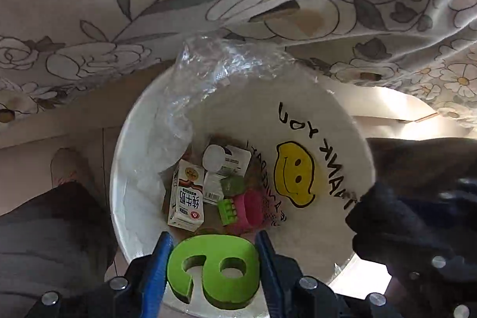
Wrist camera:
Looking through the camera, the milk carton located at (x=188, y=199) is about 14 inches away.
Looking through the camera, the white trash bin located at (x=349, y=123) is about 8 inches away.
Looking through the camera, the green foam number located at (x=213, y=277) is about 4 inches away.
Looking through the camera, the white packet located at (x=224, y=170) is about 16 inches away.
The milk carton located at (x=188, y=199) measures 2 inches across.
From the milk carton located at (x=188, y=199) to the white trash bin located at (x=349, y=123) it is 10 inches.
